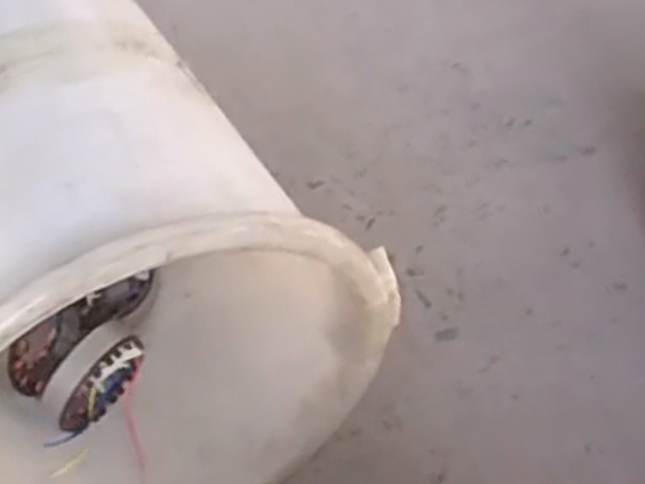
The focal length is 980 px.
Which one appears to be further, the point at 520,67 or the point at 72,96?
the point at 520,67

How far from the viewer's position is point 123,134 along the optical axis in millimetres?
754

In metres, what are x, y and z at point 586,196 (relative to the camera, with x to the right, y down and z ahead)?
(0.326, -0.058, 1.250)

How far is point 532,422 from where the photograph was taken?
1129mm

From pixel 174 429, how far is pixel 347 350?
23.4 centimetres

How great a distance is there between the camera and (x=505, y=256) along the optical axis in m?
1.193

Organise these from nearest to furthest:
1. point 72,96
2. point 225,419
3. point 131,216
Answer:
1. point 131,216
2. point 72,96
3. point 225,419

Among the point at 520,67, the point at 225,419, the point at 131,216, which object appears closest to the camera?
the point at 131,216

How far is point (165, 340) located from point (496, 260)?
0.403 metres

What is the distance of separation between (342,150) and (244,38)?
0.783ft

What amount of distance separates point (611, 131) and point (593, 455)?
43.3 cm

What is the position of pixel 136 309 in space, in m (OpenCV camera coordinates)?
(-0.202, 0.073, 1.059)

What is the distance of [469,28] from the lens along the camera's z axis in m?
1.487

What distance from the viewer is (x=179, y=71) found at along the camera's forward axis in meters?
0.923

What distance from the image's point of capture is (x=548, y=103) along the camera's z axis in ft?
4.740

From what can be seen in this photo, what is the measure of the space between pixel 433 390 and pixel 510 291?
14.6 cm

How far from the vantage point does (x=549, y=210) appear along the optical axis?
4.091 feet

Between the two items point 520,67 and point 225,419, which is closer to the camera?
point 225,419

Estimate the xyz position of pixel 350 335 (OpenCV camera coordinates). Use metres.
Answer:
(0.025, 0.085, 0.924)

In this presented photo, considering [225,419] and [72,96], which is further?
[225,419]

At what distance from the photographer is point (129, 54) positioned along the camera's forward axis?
2.886 ft

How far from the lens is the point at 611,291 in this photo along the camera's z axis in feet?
3.824

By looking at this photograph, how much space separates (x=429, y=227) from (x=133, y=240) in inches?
23.70
